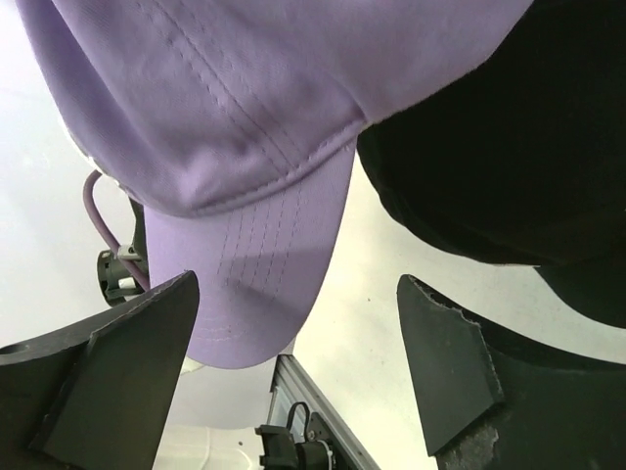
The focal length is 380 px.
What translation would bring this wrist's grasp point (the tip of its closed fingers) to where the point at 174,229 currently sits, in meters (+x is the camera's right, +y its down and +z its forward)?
(-0.051, -0.021, 0.009)

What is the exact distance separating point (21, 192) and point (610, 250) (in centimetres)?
84.1

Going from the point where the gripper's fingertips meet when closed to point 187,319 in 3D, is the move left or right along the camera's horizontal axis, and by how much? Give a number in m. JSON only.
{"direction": "left", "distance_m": 0.039}

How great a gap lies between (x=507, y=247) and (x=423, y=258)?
324 millimetres

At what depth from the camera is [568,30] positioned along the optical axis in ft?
0.521

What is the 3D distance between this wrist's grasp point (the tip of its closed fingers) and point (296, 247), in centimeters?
1.4

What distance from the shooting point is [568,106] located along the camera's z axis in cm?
16.4

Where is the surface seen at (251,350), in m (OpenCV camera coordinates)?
(-0.028, 0.050, 0.176)

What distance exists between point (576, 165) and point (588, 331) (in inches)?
8.66

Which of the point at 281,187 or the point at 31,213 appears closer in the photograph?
the point at 281,187

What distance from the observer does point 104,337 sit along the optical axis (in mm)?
85

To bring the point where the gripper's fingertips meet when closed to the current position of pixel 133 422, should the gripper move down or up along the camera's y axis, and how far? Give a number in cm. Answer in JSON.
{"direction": "down", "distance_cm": 3.0}

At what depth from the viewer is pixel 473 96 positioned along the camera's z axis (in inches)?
7.14

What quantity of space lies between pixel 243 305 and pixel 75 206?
698mm

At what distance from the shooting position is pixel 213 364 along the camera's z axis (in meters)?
0.183

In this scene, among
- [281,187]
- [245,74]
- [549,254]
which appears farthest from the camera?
[549,254]

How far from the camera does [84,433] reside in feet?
0.250

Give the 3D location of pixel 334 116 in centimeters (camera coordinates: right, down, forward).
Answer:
(0.7, -3.9, 12.1)

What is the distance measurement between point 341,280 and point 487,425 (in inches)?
25.99

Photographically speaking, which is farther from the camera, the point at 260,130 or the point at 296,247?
the point at 296,247

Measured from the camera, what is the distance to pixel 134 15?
10.8 centimetres

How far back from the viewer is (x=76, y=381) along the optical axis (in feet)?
0.240

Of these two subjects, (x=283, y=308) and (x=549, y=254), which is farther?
(x=549, y=254)

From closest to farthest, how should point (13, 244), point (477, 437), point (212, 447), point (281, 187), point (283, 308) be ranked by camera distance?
point (477, 437), point (281, 187), point (283, 308), point (212, 447), point (13, 244)

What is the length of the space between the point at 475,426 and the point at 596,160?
15.0 cm

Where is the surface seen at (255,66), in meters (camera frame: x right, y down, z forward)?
(-0.017, -0.052, 0.113)

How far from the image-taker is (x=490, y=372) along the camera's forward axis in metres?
0.074
